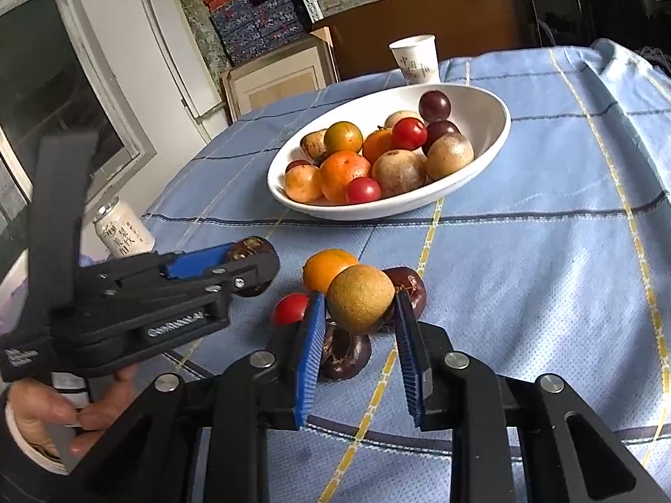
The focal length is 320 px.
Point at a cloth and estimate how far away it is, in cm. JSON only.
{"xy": [607, 257], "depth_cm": 16.3}
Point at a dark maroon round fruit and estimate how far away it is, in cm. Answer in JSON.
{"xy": [434, 105], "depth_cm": 34.0}
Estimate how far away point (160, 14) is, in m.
1.117
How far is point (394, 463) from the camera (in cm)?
12.3
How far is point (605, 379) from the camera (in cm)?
11.2
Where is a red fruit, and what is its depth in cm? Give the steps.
Position in the image: (362, 190)
Endpoints: (346, 192), (380, 187)
Size in the image = sqrt((380 - 346)^2 + (192 - 187)^2) = 34 px
Actual size ≈ 2.7 cm
Distance from the camera = focal length * actual size / size in the image = 320 * 2.7 / 34 = 25.4 cm
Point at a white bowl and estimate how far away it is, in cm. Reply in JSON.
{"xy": [480, 114], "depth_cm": 31.9}
